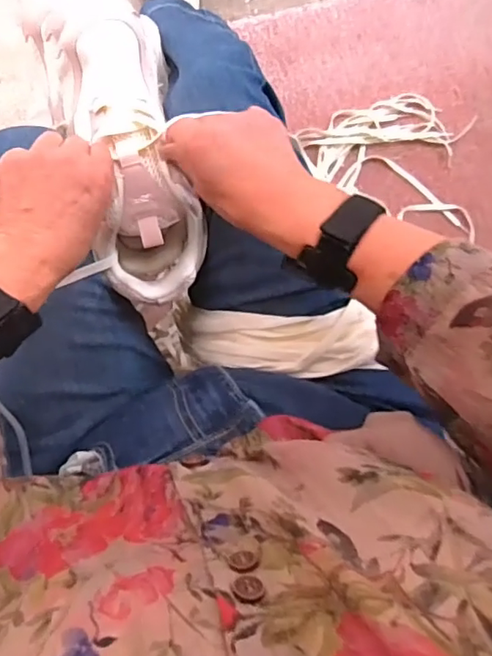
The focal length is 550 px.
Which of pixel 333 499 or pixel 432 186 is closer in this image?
pixel 333 499

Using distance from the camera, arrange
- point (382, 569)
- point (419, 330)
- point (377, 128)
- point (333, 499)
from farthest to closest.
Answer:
point (377, 128) > point (419, 330) > point (333, 499) > point (382, 569)

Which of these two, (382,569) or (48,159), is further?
(48,159)

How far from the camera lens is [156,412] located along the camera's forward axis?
0.37 metres

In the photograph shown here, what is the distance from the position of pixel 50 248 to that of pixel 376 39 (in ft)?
2.42

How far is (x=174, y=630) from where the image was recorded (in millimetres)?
206

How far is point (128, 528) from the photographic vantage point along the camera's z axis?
0.903 feet

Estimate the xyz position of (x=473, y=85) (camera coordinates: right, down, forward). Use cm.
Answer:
(34.5, -38.3, 88.1)

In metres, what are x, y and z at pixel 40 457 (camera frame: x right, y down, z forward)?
(-0.161, 0.098, 0.426)

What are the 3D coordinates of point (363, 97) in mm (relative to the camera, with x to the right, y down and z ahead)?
(179, -364, 858)

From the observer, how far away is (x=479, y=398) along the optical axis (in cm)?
30.2

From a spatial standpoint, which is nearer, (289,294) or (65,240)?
(65,240)

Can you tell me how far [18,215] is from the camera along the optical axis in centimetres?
31.7

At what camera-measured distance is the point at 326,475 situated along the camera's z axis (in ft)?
0.92

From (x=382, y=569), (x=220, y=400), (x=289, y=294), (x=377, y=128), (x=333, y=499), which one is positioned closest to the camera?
(x=382, y=569)

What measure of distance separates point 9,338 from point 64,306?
0.12 meters

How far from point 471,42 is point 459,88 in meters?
0.07

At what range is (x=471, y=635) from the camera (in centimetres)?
19.9

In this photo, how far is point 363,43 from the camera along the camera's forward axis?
84.3 cm

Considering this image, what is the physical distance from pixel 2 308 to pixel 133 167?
0.558 feet

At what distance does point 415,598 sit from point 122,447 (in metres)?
0.21

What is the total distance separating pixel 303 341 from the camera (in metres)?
0.44

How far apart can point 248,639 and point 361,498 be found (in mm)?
82
